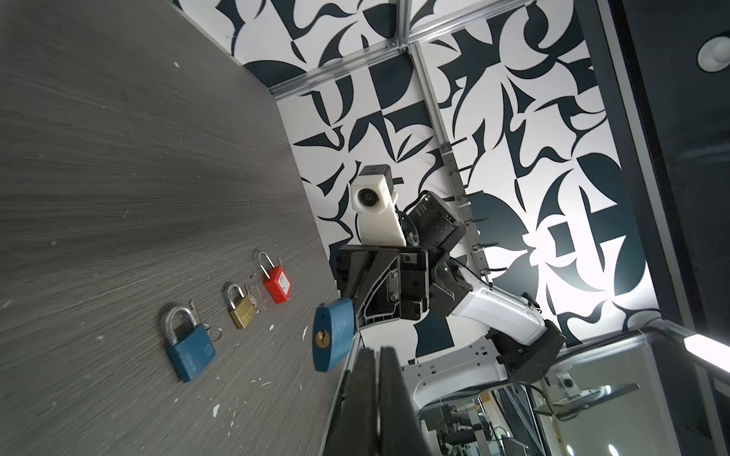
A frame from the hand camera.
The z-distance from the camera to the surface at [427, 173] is 80.9 cm.
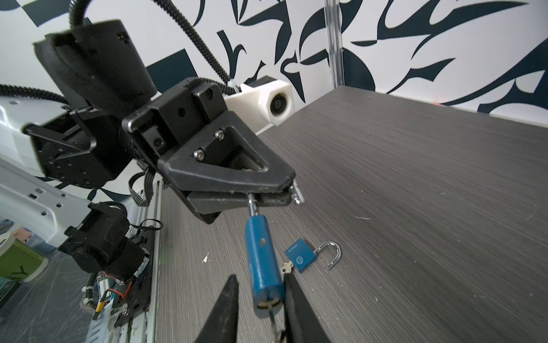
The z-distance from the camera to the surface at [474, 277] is 22.2 cm.
